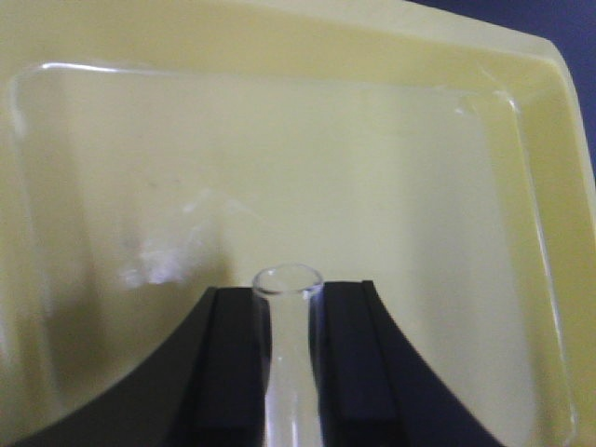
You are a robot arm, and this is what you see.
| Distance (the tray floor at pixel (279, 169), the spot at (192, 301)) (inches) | 2.5 |
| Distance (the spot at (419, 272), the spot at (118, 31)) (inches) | 6.7 |
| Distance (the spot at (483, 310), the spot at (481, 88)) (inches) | 5.1 |
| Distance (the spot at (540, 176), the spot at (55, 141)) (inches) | 11.0 |
